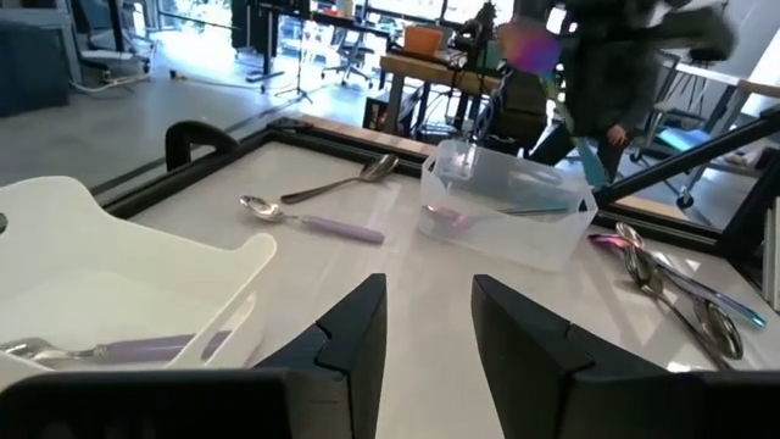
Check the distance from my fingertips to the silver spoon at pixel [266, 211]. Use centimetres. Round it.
around 36 centimetres
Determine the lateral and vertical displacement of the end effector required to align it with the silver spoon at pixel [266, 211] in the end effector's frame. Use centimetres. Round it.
left 15 centimetres, down 8 centimetres
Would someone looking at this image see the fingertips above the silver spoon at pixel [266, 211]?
no
